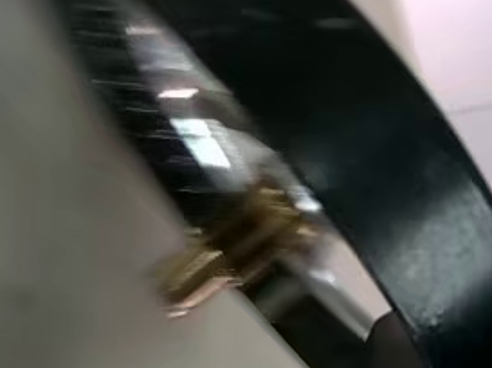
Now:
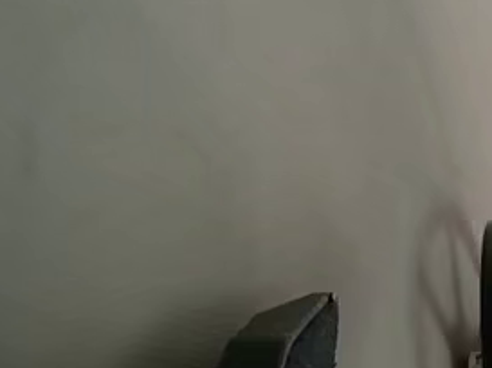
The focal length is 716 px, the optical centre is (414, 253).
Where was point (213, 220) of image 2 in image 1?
out of view
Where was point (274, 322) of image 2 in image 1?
on the gripper
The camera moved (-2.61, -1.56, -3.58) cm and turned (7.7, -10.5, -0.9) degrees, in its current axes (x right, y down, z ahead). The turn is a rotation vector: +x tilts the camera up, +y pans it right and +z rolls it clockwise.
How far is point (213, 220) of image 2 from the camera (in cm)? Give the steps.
In image 1: out of view, so can't triangulate
Estimated depth ≈ 9.2 cm
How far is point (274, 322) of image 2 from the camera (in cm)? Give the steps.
In image 1: it moves with the camera, so can't triangulate
Estimated depth ≈ 8.7 cm
